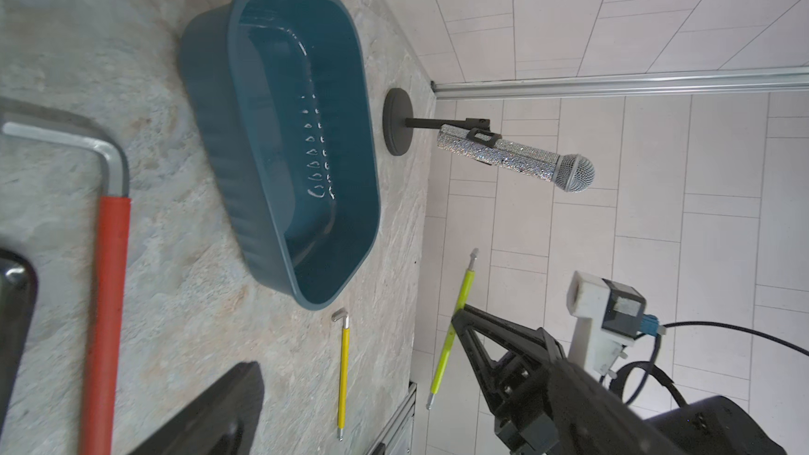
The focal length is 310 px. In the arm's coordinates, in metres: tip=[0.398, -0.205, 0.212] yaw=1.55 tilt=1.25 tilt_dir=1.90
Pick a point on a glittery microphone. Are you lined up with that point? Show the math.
Glittery microphone: pixel (567, 169)
Spot straight below the gripper: (50, 284)
Error right in the image ≈ 0.377 m
Error up in the image ≈ 0.038 m
Image right, in the arm's axes = (cos(yaw), sin(yaw)) = (cos(1.55), sin(1.55)) = (0.021, 1.000)
Image up, in the arm's axes = (-sin(yaw), cos(yaw)) = (-1.000, 0.021)
Move = error right * image right + error up * image up = 0.377 * (0.021, 1.000) + 0.038 * (-1.000, 0.021) = (-0.030, 0.378) m
Goal = tip + move = (0.398, -0.205) + (-0.030, 0.378) = (0.368, 0.173) m
Distance to move = sqrt((-0.030)^2 + 0.378^2) = 0.379 m
Lined up (within 0.02 m)? 0.379 >= 0.02, so no
